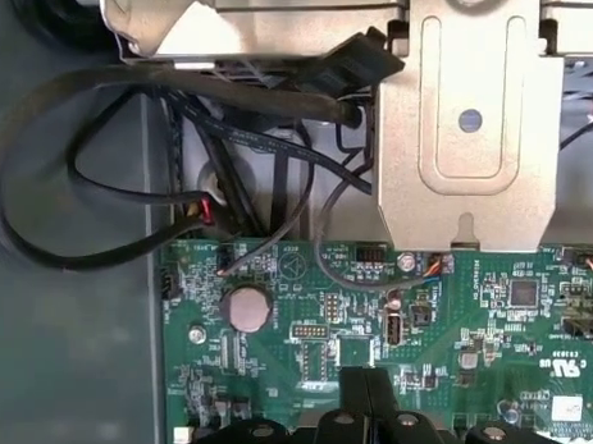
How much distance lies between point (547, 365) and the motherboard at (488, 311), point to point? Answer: 0.036 m
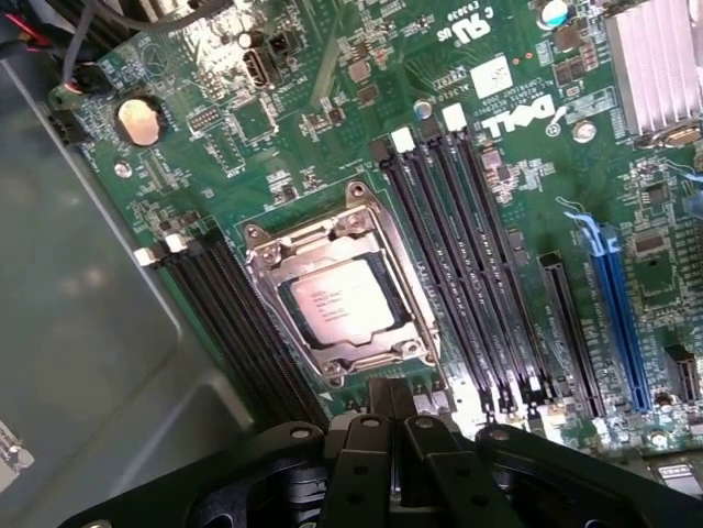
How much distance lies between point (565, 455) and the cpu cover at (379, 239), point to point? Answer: 0.119 m
